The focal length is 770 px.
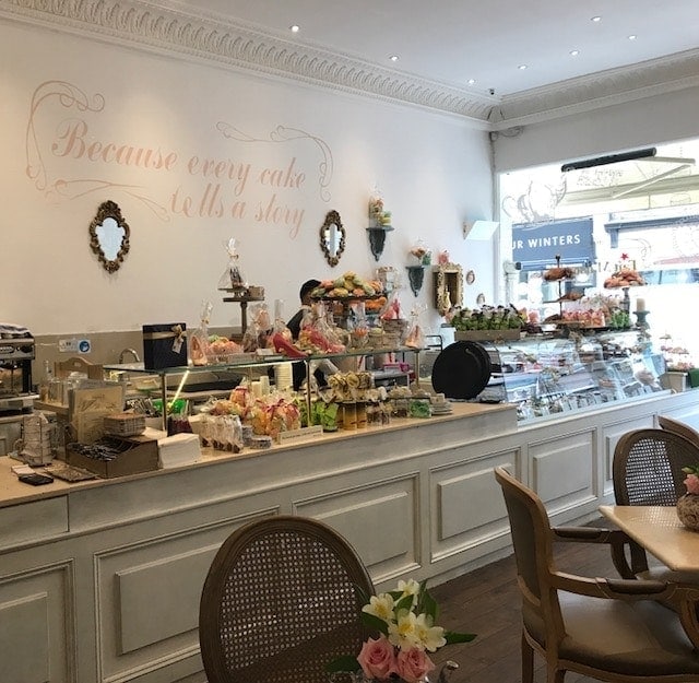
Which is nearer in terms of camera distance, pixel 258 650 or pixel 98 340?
pixel 258 650

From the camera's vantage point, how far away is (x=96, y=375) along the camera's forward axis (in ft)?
11.2

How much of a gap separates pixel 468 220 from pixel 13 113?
471cm

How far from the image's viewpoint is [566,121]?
7832 mm

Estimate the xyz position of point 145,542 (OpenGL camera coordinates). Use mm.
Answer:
(-788, -777, -2996)

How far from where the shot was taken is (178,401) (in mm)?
3736

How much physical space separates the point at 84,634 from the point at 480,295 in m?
5.93

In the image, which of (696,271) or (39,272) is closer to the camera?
(39,272)

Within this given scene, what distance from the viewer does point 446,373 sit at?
5.00m

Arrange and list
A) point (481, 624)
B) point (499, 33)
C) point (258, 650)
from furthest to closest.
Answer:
1. point (499, 33)
2. point (481, 624)
3. point (258, 650)

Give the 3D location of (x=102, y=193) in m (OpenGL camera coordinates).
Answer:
(-1.68, 1.00, -5.27)

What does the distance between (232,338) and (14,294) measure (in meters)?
1.75

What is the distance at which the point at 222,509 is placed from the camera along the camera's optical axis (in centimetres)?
327

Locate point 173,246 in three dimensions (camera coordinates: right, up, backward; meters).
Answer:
(-1.29, 0.70, -5.67)

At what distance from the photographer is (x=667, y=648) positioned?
96.2 inches

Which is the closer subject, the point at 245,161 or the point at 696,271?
the point at 245,161

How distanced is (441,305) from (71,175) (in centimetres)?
388

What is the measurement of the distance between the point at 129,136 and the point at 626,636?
175 inches

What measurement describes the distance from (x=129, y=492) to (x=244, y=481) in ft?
1.81

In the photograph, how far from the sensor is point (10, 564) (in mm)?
2623

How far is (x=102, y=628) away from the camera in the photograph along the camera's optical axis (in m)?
2.86

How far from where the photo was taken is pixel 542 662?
341 cm

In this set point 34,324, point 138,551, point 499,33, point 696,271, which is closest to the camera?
point 138,551
